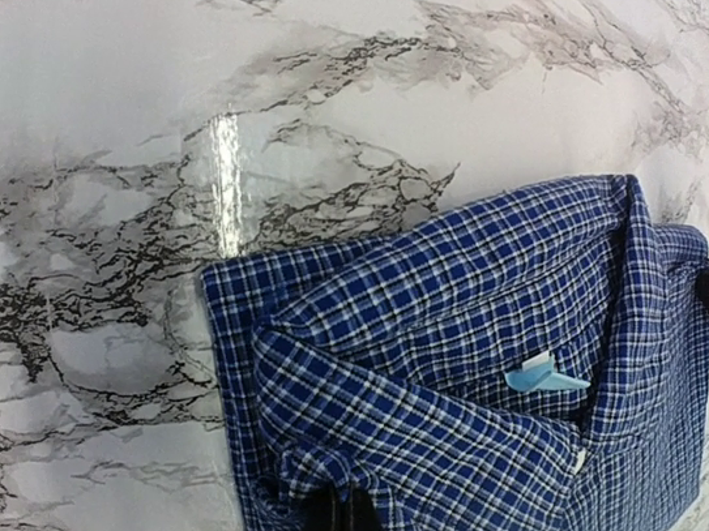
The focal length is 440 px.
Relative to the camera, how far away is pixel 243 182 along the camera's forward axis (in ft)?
0.44

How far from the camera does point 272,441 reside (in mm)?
110

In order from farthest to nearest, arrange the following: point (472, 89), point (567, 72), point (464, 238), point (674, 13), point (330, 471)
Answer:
point (674, 13)
point (567, 72)
point (472, 89)
point (464, 238)
point (330, 471)

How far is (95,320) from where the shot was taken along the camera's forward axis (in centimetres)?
11.8

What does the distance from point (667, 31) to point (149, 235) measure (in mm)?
359

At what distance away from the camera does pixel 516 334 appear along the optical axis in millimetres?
135

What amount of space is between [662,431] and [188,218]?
231 mm

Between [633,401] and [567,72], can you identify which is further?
[567,72]

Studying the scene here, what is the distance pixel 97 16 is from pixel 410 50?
11.5cm

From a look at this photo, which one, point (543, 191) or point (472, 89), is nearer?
point (543, 191)

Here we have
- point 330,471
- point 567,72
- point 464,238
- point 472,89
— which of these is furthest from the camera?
point 567,72

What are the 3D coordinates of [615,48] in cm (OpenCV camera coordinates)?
(15.6, -12.9, 21.0)

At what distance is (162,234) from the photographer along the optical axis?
4.95 inches

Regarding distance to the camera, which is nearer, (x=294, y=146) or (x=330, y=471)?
(x=330, y=471)

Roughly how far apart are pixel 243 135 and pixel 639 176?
216 millimetres

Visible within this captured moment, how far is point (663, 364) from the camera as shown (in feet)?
0.50

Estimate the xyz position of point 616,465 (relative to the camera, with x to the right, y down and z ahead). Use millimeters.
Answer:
(109, 81, 147)

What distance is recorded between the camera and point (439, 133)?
16.2cm

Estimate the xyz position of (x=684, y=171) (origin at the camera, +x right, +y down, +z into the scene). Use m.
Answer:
(0.228, -0.066, 0.241)

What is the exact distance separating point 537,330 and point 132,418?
5.32 inches

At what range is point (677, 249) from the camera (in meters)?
0.19

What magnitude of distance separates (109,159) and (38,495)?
0.12 m

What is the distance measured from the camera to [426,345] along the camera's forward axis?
0.13 metres
